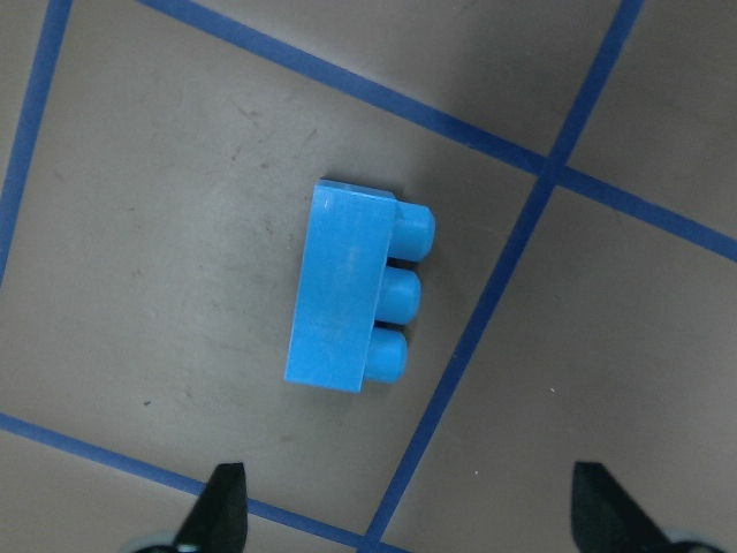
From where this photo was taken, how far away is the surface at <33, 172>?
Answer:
Somewhere near 25.8 centimetres.
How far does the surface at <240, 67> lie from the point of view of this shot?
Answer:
About 24.8 centimetres from the camera.
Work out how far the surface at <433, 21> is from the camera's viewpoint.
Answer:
24.5 centimetres.
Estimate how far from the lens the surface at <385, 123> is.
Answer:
25.6 centimetres, roughly.
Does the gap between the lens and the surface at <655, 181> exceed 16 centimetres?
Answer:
yes
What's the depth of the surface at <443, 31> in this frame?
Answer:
I'd estimate 24.6 centimetres.
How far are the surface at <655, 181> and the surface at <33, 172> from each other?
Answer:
They're about 30.6 centimetres apart.
